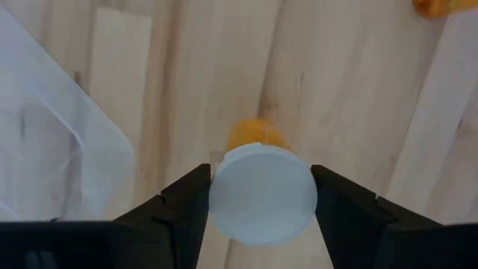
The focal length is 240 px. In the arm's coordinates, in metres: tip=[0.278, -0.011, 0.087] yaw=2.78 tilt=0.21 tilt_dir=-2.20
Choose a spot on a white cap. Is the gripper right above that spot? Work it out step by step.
White cap: pixel (263, 193)
Where the gripper would land: (263, 179)
Offset right in the picture ≈ -0.002 m
Offset up in the picture ≈ 0.000 m
Picture right, in the arm's axes = (cos(yaw), sin(yaw)) = (cos(2.78), sin(2.78)) = (-0.935, 0.354)
Picture up, in the arm's axes = (-sin(yaw), cos(yaw)) = (-0.354, -0.935)
Move = offset right × picture right + offset up × picture up = -0.002 × (-0.935, 0.354) + 0.000 × (-0.354, -0.935) = (0.002, -0.001) m
New position = tip + move = (0.278, -0.011) + (0.002, -0.001) = (0.280, -0.012) m
Length of the move = √(0.002² + (-0.001)²) = 0.002 m
Lined up (within 0.02 m)? 0.002 < 0.02, so yes
